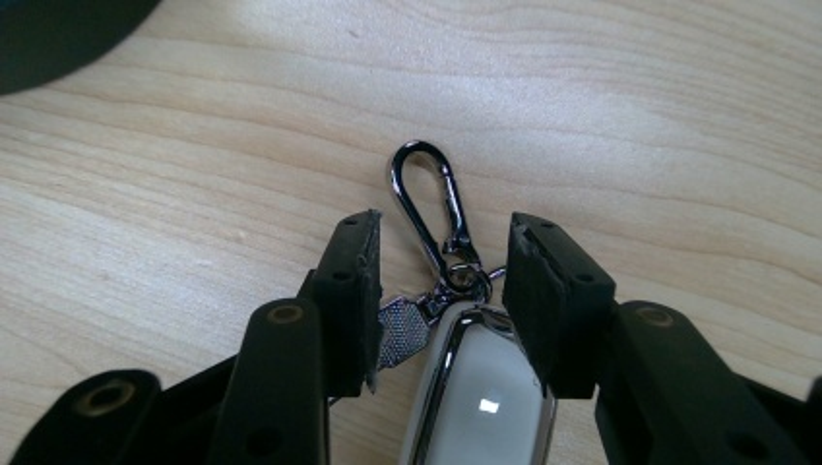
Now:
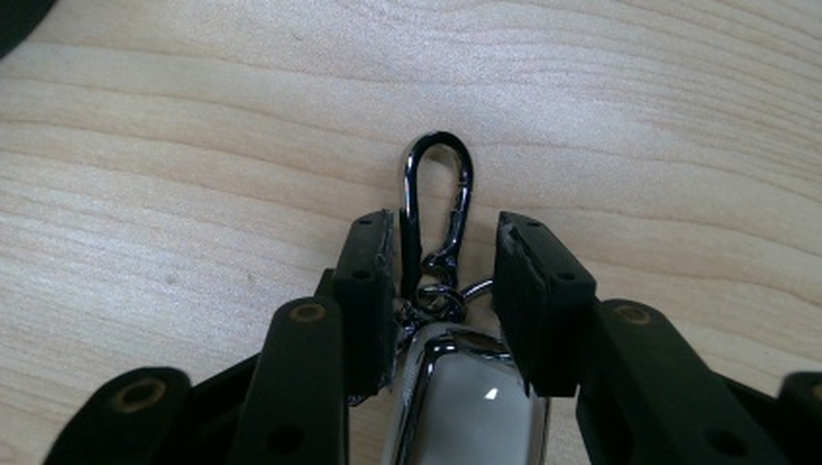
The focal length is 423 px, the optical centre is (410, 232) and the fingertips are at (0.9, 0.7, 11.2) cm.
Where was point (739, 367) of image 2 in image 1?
[742, 336]
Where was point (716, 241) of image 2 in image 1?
[719, 220]
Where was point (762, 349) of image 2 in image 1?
[764, 321]
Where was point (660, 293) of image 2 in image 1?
[667, 266]
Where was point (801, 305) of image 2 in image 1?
[800, 281]
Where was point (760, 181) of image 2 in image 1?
[760, 167]
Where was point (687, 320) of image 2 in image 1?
[692, 292]
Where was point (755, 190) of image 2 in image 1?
[755, 176]
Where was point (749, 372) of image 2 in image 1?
[751, 342]
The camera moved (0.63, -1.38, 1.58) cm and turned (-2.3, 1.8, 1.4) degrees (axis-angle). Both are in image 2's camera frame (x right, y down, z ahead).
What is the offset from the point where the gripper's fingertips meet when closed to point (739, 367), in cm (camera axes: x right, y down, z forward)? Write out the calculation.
Same point in image 1: (742, 336)
Lens distortion: small
With the camera's turn undone = (742, 336) rotated by (2.3, -1.8, -1.4) degrees = (721, 308)
Shift in y = 308 − 367 = -59 px
Pixels from centre = 308 − 232 = 76 px
Depth = (focal length × move down − pixels from centre × move ahead) ÷ shift = (423 × (-1.38) − 76 × 1.58) ÷ (-59) = (-583.74 − 120.08) ÷ (-59) = -703.82 ÷ (-59) = 11.9 cm
Right of the camera = (x − centre x) × depth ÷ focal length = (739 − 410) × 11.9 ÷ 423 = 9.3 cm
Down from the camera = (y − centre y) × depth ÷ focal length = (367 − 232) × 11.9 ÷ 423 = 3.8 cm
From the fingertips = (right, down, depth) − fingertips = (9.3, 3.8, 11.9) − (0.9, 0.7, 11.2) = (8.4, 3.1, 0.7) cm
Is that point where the fingertips would close? no
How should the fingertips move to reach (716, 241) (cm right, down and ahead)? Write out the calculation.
Same point in image 1: (719, 220)
Lens distortion: small
With the camera's turn undone = (719, 220) rotated by (2.3, -1.8, -1.4) degrees = (699, 196)
Shift in y = 196 − 241 = -45 px
Pixels from centre = 196 − 232 = -36 px
Depth = (focal length × move down − pixels from centre × move ahead) ÷ shift = (423 × (-1.38) − (-36) × 1.58) ÷ (-45) = (-583.74 − (-56.88)) ÷ (-45) = -526.86 ÷ (-45) = 11.7 cm
Right of the camera = (x − centre x) × depth ÷ focal length = (716 − 410) × 11.7 ÷ 423 = 8.5 cm
Down from the camera = (y − centre y) × depth ÷ focal length = (241 − 232) × 11.7 ÷ 423 = 0.2 cm
From the fingertips = (right, down, depth) − fingertips = (8.5, 0.2, 11.7) − (0.9, 0.7, 11.2) = (7.6, -0.5, 0.5) cm
Is that point where the fingertips would close? no
